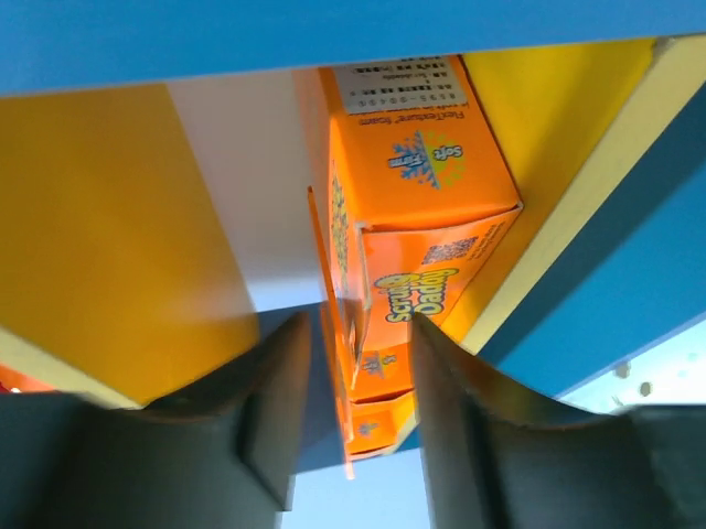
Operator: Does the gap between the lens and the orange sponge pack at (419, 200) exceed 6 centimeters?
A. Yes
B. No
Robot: A
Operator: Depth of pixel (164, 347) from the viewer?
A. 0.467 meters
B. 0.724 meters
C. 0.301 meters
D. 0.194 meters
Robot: D
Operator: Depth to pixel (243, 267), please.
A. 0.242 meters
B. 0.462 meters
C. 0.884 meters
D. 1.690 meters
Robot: B
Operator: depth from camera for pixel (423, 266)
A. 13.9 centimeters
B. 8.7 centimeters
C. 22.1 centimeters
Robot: A
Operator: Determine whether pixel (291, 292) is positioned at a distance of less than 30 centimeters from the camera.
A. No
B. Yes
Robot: A
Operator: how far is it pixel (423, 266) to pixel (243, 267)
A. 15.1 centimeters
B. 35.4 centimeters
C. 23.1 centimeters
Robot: B
